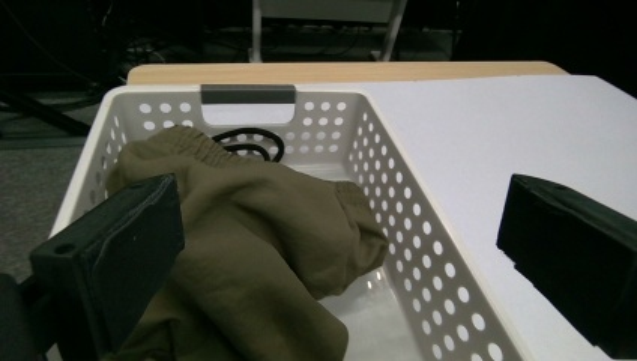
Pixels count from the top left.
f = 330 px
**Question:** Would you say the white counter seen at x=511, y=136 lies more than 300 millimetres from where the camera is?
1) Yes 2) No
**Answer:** 1

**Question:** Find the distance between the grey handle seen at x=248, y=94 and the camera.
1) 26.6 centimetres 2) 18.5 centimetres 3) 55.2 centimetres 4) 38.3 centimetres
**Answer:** 1

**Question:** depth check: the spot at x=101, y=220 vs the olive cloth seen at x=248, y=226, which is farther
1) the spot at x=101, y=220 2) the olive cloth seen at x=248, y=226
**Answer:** 2

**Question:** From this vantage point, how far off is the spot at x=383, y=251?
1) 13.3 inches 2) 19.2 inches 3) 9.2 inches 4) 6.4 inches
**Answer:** 3

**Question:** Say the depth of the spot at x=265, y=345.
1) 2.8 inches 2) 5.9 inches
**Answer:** 2

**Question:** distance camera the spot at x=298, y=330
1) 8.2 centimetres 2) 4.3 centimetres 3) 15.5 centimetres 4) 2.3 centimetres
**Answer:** 3

